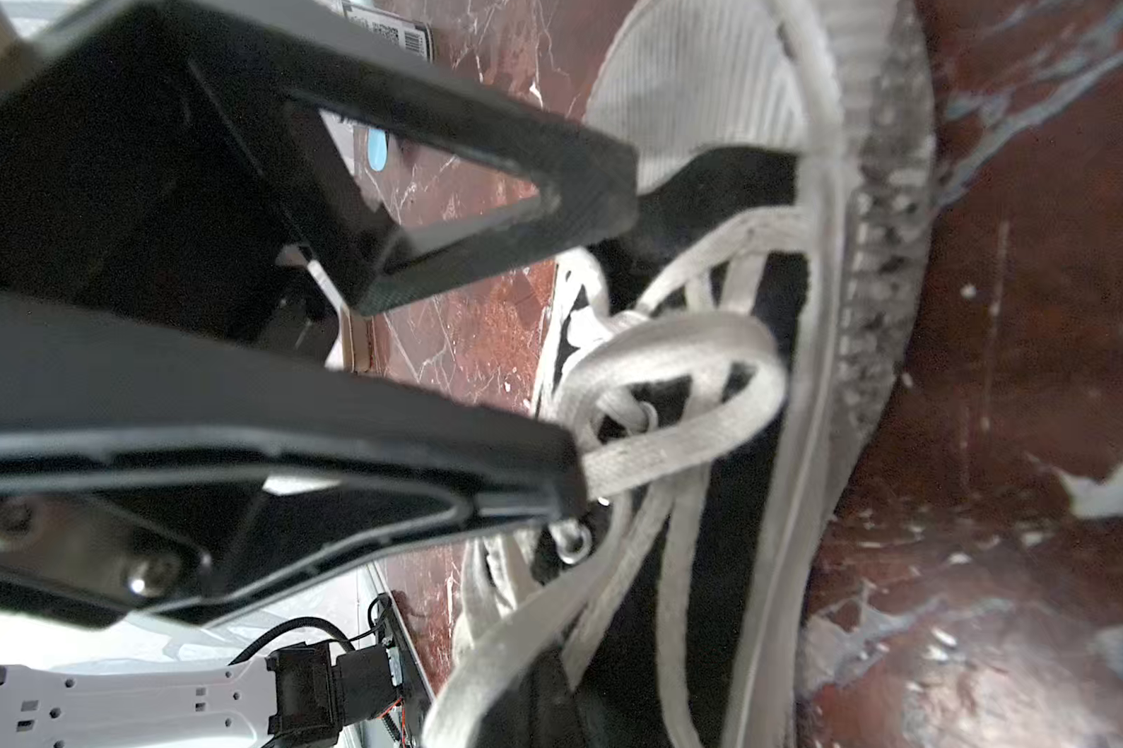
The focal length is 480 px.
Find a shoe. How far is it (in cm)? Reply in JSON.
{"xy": [816, 190], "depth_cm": 8.2}
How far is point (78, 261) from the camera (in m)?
0.070
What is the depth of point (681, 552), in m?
0.093
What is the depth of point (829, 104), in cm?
8.1
